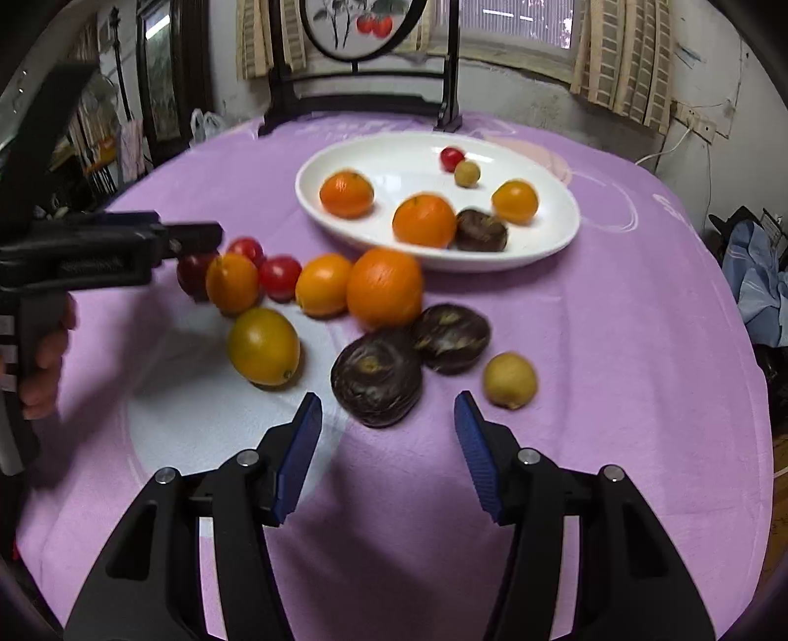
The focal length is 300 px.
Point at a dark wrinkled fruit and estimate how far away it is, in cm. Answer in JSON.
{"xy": [376, 374], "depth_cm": 13.5}
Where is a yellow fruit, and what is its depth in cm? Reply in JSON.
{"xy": [264, 345], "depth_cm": 13.4}
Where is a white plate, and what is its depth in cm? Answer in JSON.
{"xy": [400, 165], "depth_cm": 31.1}
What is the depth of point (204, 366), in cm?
15.8
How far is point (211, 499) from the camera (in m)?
0.06
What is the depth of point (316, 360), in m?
0.16
